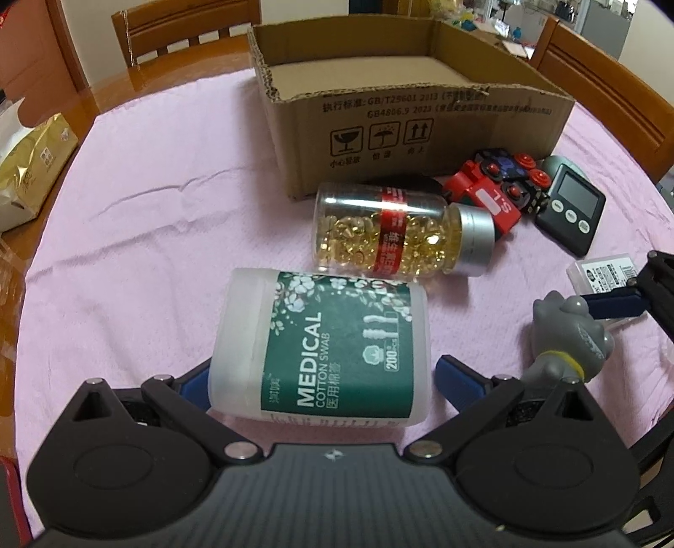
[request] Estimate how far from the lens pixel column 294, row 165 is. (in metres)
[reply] Pixel column 294, row 165 sits about 0.173m away.
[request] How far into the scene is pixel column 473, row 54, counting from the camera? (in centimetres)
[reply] The depth is 26.7cm.
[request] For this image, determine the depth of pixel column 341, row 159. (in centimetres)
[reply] 17.9cm or so.
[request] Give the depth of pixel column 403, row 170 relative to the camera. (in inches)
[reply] Maybe 7.9in.
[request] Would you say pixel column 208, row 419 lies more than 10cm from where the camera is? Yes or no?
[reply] No.
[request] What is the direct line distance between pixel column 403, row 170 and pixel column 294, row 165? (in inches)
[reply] approx 3.0in
